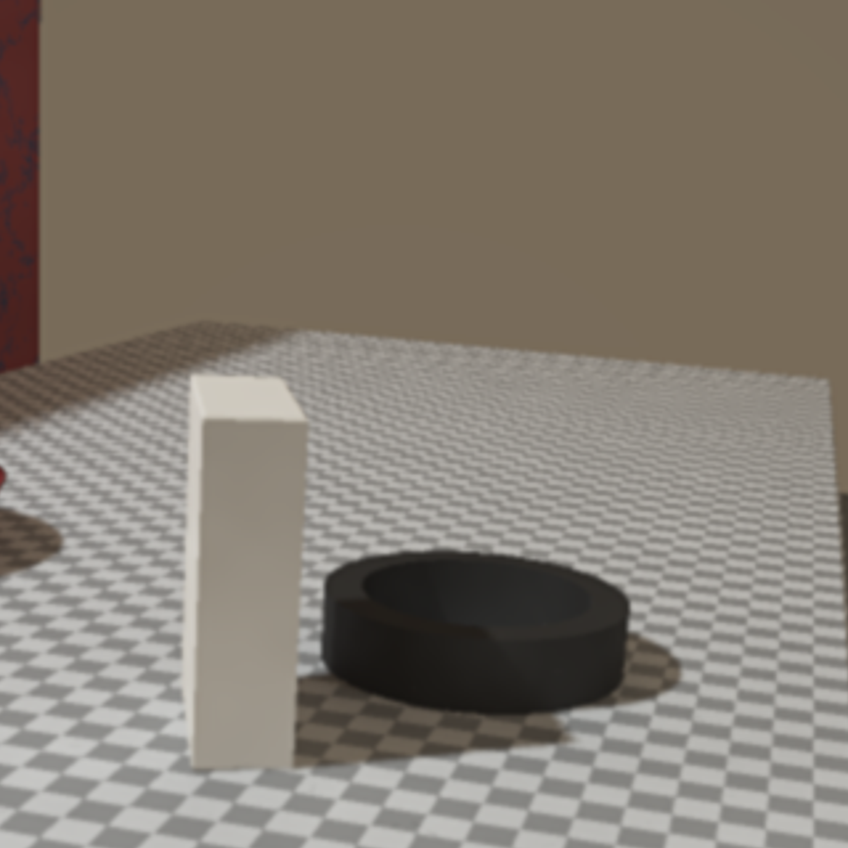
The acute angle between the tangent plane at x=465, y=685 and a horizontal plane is 90 deg.
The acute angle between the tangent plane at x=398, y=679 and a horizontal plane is 90 deg.
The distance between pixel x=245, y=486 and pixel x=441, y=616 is 17 centimeters.
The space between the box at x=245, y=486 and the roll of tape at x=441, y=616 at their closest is 2 centimeters.
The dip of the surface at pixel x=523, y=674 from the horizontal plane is 90 deg.
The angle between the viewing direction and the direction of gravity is 80 deg.
